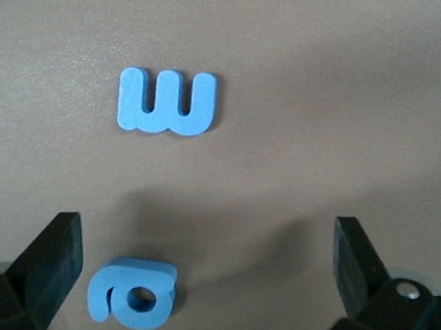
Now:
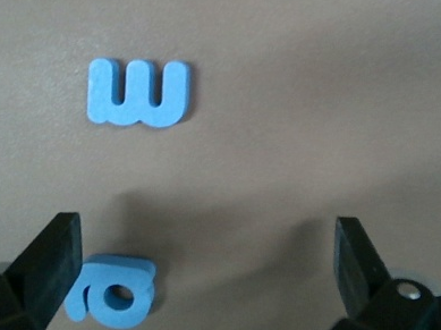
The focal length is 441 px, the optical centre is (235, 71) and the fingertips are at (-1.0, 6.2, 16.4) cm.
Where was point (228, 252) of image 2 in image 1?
[242, 254]
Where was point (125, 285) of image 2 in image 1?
[147, 287]
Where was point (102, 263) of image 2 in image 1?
[126, 266]
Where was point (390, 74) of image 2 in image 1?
[400, 86]
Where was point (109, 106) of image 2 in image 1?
[139, 113]
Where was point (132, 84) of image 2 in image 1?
[161, 93]
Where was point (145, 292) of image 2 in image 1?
[167, 295]
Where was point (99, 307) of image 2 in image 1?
[121, 309]
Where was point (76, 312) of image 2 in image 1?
[99, 313]
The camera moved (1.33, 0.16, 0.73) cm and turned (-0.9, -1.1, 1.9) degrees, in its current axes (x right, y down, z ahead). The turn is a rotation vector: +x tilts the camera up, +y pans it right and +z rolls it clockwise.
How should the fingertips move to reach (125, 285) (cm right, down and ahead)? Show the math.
Match in image 1: (147, 287)
Lens distortion: small
Corrected for the turn = (147, 287) rotated by (0.9, 1.1, -1.9) degrees = (163, 280)
Disparity in x = 163 - 125 = 38 px
Pixels from centre = 163 - 235 = -72 px
Depth = (focal length * move right - pixels from centre * move ahead) / disparity = (441 * 1.33 - (-72) * 0.73) / 38 = (586.53 - (-52.56)) / 38 = 639.09 / 38 = 16.8 cm
Right of the camera = (x - centre x) * depth / focal length = (125 - 235) * 16.8 / 441 = -4.2 cm
Down from the camera = (y - centre y) * depth / focal length = (285 - 71) * 16.8 / 441 = 8.2 cm
Offset = (right, down, depth) - fingertips = (-4.2, 8.2, 16.8) - (-1.0, 6.2, 16.4) = (-3.2, 2.0, 0.4) cm
Between the fingers? no
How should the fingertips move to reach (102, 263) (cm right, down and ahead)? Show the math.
Match in image 1: (126, 266)
Lens distortion: small
Corrected for the turn = (126, 266) rotated by (0.9, 1.1, -1.9) degrees = (142, 260)
Disparity in x = 142 - 102 = 40 px
Pixels from centre = 142 - 235 = -93 px
Depth = (focal length * move right - pixels from centre * move ahead) / disparity = (441 * 1.33 - (-93) * 0.73) / 40 = (586.53 - (-67.89)) / 40 = 654.42 / 40 = 16.4 cm
Right of the camera = (x - centre x) * depth / focal length = (102 - 235) * 16.4 / 441 = -4.9 cm
Down from the camera = (y - centre y) * depth / focal length = (263 - 71) * 16.4 / 441 = 7.1 cm
Offset = (right, down, depth) - fingertips = (-4.9, 7.1, 16.4) - (-1.0, 6.2, 16.4) = (-3.9, 0.9, 0.0) cm
Between the fingers? maybe
